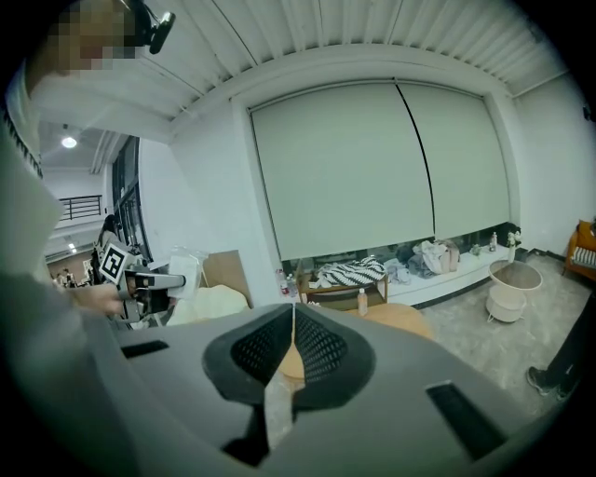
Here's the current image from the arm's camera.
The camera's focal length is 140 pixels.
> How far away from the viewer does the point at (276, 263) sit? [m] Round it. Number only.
1.49
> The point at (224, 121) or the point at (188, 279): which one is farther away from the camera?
point at (224, 121)
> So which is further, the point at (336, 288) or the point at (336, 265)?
point at (336, 265)
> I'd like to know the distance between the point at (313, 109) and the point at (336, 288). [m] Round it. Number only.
1.75
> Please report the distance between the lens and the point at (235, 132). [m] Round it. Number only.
1.22
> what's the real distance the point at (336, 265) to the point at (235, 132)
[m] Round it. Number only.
1.66
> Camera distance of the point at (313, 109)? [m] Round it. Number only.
1.19
